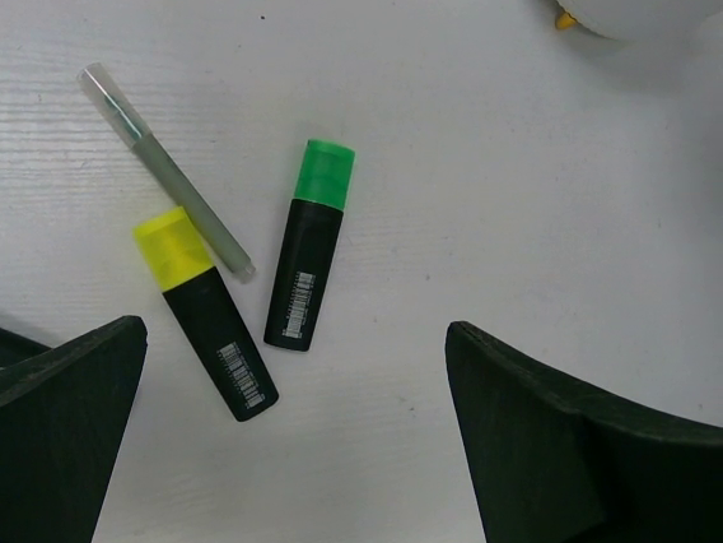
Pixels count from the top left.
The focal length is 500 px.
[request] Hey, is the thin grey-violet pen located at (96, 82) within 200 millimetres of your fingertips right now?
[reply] Yes
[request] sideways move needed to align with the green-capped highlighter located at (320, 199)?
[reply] Right by 9 millimetres
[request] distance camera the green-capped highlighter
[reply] 244 millimetres
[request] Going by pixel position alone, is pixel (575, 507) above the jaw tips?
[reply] No
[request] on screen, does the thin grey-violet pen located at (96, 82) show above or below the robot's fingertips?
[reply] Above
